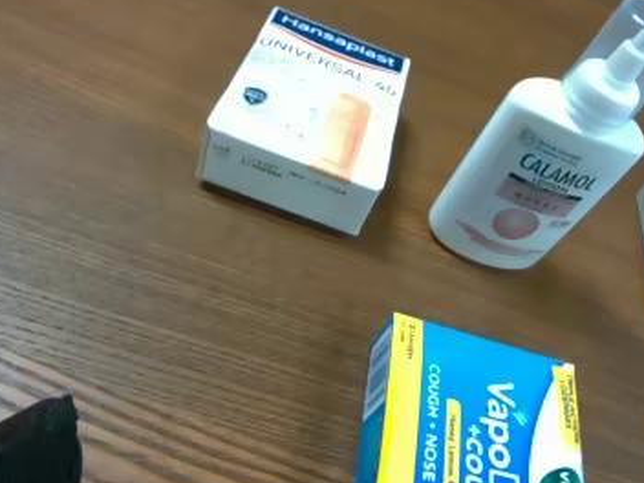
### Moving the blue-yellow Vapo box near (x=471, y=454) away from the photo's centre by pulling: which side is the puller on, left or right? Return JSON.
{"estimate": "right"}

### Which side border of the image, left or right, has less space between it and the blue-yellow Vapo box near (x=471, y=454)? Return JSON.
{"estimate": "right"}

